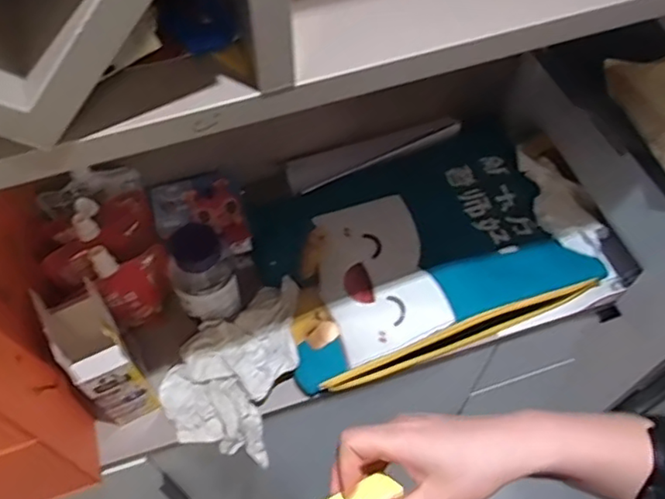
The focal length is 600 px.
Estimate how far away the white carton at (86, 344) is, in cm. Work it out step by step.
Edge pixels: (34, 290), (108, 421)
Real span ≈ 13.9 cm
Span in the image = √((108 − 34)² + (421 − 290)²) = 150 px
Depth = focal length × real span ÷ span in the image = 600 × 13.9 ÷ 150 = 55.6 cm
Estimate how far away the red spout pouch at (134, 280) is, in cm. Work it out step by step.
Edge pixels: (93, 248), (160, 311)
Real span ≈ 9.1 cm
Span in the image = √((160 − 93)² + (311 − 248)²) = 92 px
Depth = focal length × real span ÷ span in the image = 600 × 9.1 ÷ 92 = 59.3 cm
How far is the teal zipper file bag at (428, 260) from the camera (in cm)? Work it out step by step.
Edge pixels: (295, 377), (603, 264)
Real span ≈ 35.4 cm
Span in the image = √((603 − 295)² + (377 − 264)²) = 328 px
Depth = focal length × real span ÷ span in the image = 600 × 35.4 ÷ 328 = 64.8 cm
